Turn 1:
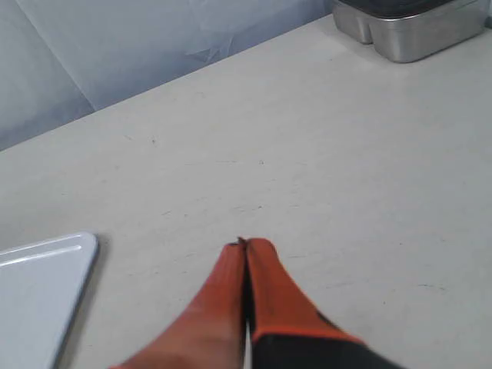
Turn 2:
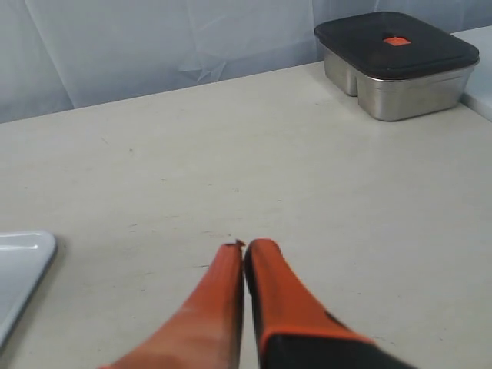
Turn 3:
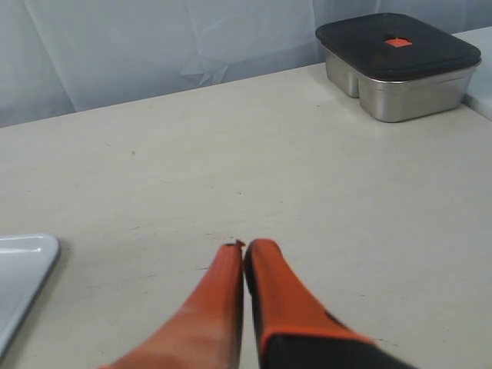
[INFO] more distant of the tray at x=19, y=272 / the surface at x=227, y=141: The surface at x=227, y=141
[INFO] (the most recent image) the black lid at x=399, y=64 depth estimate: 46.2cm
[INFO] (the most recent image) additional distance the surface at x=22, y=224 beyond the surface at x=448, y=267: 11.8cm
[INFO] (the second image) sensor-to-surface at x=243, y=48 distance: 66.3cm
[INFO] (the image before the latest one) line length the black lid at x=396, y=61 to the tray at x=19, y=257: 46.9cm
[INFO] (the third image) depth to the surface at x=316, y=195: 39.4cm
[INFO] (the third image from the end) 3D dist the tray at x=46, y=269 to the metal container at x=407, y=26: 46.7cm
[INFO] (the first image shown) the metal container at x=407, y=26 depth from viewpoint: 42.8cm
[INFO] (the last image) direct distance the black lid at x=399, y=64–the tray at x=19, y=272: 46.9cm
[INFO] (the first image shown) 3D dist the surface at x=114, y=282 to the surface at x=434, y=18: 43.3cm
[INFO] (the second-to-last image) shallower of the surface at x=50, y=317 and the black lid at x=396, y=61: The surface at x=50, y=317
